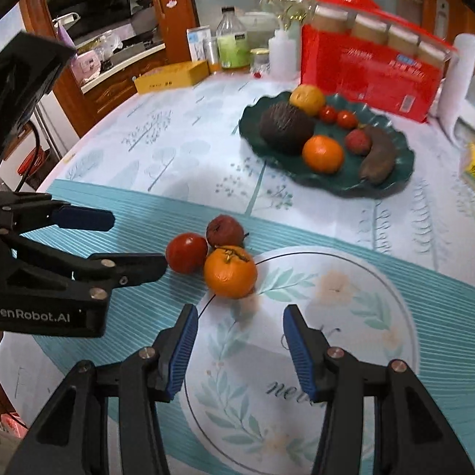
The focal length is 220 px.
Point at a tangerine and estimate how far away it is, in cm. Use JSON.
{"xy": [230, 272], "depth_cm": 15.3}
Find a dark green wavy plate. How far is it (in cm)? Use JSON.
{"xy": [403, 171], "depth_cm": 19.7}
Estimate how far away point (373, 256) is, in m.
0.178
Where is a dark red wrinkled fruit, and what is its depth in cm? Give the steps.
Location: (225, 231)
Edge pixels: (205, 232), (244, 230)
Span in pixels = sqrt((244 - 205)^2 + (232 - 230)^2) = 39 px
Actual span: about 3.1 cm
Depth = focal length * actual span / span in pixels = 220 * 3.1 / 39 = 17.5 cm
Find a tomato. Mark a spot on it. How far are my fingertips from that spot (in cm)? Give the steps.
Where the fingertips would meet: at (241, 312), depth: about 12.9 cm
Tomato: at (186, 253), depth: about 17.0 cm
Forward = object depth - fingertip depth = 17.0 - 12.9 = 4.1 cm
Right of the fingertips: about -4.3 cm
Down from the fingertips: about -3.5 cm
Total distance = sqrt(forward^2 + right^2 + down^2) = sqrt(4.1^2 + (-4.3)^2 + (-3.5)^2) = 6.9 cm
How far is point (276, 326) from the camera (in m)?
0.162
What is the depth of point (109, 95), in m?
0.939
